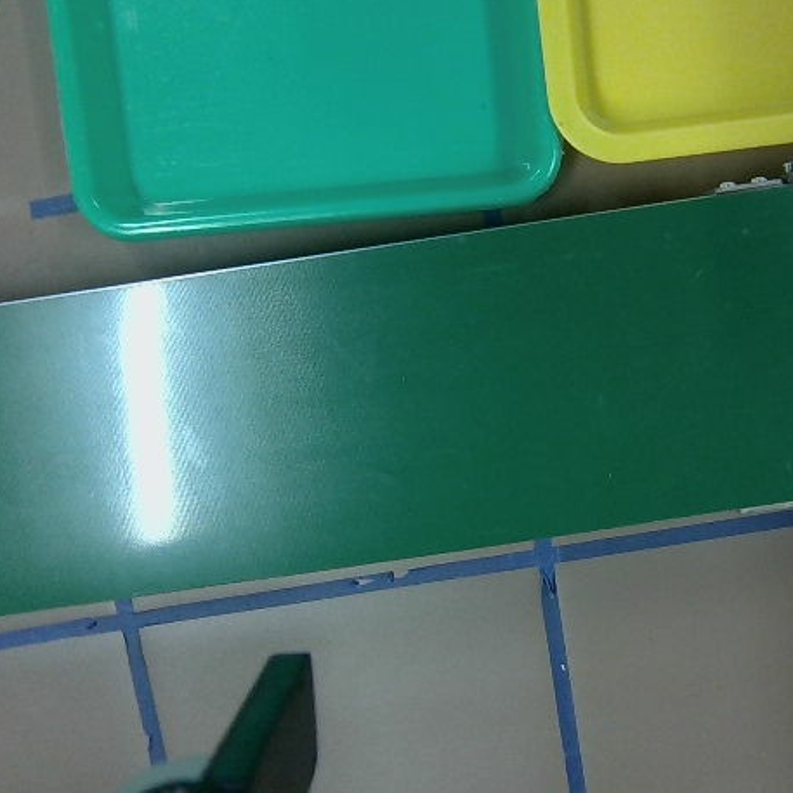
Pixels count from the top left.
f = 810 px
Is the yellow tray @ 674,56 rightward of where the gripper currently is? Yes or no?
yes
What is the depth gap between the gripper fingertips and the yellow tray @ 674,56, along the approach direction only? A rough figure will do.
around 29 centimeters
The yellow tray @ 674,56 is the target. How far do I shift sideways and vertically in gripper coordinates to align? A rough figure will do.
right: 8 centimeters, up: 20 centimeters
